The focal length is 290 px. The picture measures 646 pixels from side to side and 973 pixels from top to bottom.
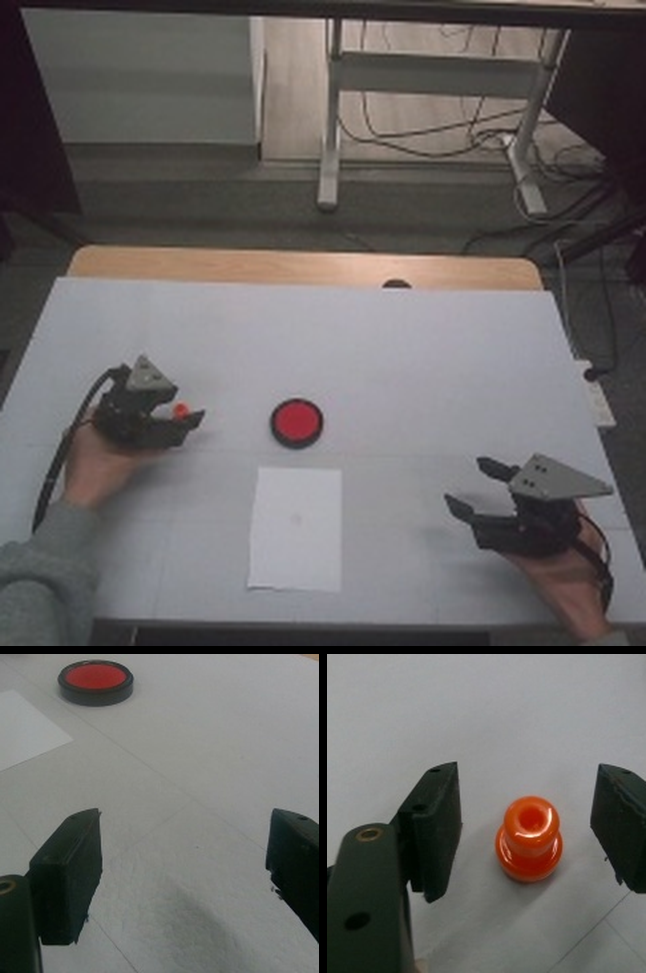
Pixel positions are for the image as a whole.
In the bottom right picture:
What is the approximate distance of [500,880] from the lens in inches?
4.59

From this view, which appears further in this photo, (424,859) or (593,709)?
(593,709)

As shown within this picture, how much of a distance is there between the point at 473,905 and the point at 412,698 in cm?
11.7

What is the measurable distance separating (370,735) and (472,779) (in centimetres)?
6.1

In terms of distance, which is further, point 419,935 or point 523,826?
point 419,935

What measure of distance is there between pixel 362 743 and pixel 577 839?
0.117m

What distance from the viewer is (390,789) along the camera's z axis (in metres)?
0.140

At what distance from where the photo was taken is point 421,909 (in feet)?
0.376

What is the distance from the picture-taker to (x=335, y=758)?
15.0cm

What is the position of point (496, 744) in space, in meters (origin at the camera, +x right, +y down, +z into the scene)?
(0.005, -0.034, 0.145)

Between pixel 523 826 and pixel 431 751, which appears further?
pixel 431 751

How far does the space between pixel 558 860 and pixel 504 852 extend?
21 millimetres

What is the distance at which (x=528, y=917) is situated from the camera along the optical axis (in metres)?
0.109

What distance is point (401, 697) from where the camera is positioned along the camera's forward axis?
6.47 inches

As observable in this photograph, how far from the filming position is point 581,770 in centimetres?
13.5

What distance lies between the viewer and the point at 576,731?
0.474 feet

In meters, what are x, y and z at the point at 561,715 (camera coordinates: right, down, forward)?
(0.040, -0.052, 0.150)
